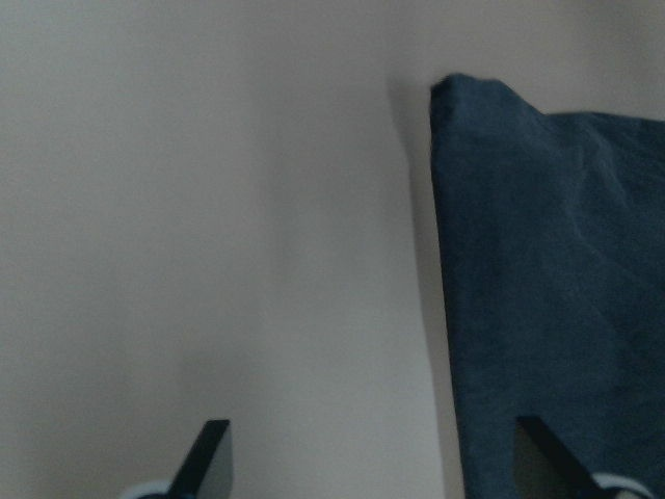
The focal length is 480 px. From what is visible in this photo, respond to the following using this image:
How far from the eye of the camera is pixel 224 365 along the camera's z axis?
0.761ft

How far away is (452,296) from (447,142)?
0.311 ft

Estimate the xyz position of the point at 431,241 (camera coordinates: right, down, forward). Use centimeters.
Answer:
(5.8, -0.6, 28.2)

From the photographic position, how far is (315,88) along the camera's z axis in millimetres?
286

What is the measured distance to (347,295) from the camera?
25.9 centimetres

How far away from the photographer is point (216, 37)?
275mm

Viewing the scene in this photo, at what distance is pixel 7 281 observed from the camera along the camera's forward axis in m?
0.213

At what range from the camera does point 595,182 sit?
324 millimetres

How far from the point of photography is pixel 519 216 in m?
0.295

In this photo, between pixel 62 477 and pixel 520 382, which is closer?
pixel 62 477

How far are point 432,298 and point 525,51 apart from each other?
202 millimetres

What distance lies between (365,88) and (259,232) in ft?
0.378

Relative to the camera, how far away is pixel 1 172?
0.224 meters

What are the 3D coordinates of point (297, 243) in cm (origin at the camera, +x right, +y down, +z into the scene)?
(-1.9, -0.4, 25.9)

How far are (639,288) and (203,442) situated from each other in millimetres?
301

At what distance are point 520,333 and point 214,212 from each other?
0.185 m

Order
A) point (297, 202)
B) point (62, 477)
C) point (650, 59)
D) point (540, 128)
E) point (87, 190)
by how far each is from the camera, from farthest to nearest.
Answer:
point (650, 59) > point (540, 128) > point (297, 202) > point (87, 190) > point (62, 477)

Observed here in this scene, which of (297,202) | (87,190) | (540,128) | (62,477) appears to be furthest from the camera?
(540,128)

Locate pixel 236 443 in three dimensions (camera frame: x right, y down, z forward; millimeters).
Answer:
(-45, 89, 224)

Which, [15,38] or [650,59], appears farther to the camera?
[650,59]

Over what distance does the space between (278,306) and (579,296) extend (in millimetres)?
187

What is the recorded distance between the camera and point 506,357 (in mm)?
273

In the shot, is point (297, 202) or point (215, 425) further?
point (297, 202)
